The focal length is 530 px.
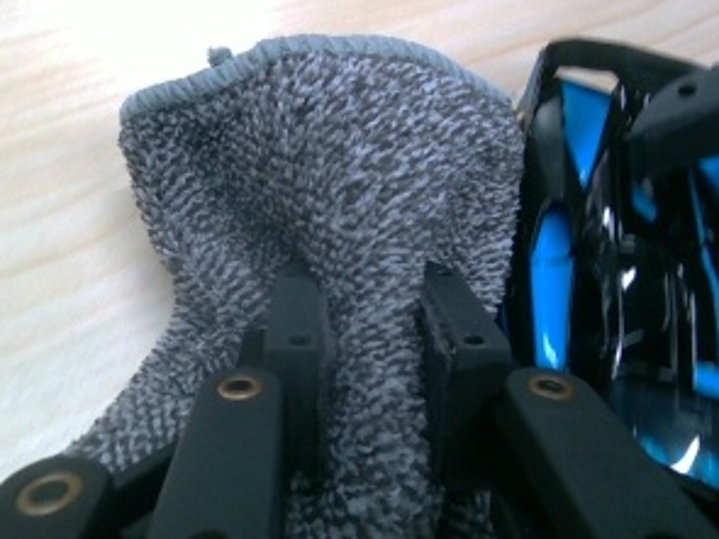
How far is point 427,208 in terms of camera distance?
8.4 centimetres

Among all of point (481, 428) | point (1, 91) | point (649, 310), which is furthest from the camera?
point (1, 91)

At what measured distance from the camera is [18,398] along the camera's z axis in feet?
0.33

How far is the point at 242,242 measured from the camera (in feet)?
0.29

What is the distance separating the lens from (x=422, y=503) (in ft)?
0.24

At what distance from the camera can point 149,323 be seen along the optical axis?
11.5 centimetres

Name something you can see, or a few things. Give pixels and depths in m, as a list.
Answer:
- grey terry cloth (332, 162): 0.081 m

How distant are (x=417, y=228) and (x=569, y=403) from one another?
3.3cm

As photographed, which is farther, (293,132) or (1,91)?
(1,91)

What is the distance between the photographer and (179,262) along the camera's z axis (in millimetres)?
91

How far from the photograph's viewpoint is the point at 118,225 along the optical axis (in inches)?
4.82

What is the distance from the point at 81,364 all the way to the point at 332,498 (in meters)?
0.07

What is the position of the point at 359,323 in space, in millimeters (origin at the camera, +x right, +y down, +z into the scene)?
(0, 8, 78)

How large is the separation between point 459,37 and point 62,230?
13.7 cm

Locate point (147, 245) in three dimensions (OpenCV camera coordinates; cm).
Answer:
(-5.1, -0.6, 12.2)

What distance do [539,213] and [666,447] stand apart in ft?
0.17

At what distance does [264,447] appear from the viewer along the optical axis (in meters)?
0.06

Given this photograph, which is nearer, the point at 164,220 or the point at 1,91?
the point at 164,220
